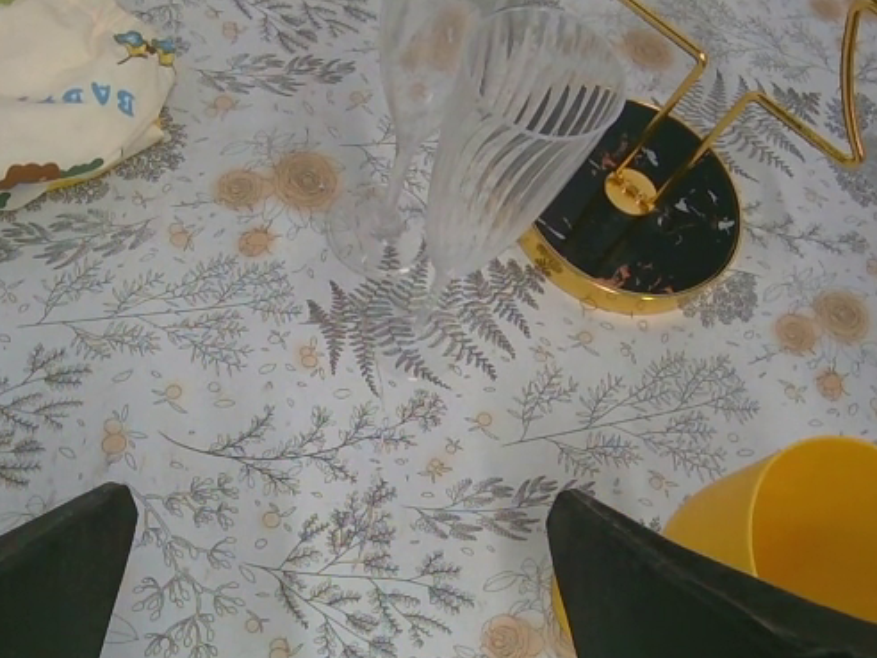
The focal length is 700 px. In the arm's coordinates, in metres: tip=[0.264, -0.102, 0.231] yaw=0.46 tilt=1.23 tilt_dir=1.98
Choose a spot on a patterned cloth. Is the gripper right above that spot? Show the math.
Patterned cloth: at (339, 657)
Going straight down, the gripper lands at: (280, 599)
Offset right in the image ≈ 0.031 m
Offset up in the image ≈ -0.028 m
Image right, in the arm's axes = (cos(yaw), sin(yaw)) = (cos(0.46), sin(0.46)) = (0.896, 0.444)
Image up, in the arm's axes = (-sin(yaw), cos(yaw)) = (-0.444, 0.896)
Move = offset right × image right + offset up × image up = 0.031 × (0.896, 0.444) + (-0.028) × (-0.444, 0.896) = (0.040, -0.011) m
New position = tip + move = (0.264, -0.102) + (0.040, -0.011) = (0.304, -0.113) m
Distance to move = √(0.040² + (-0.011)²) = 0.041 m
Lined up (within 0.02 m)? 0.041 ≥ 0.02, so no
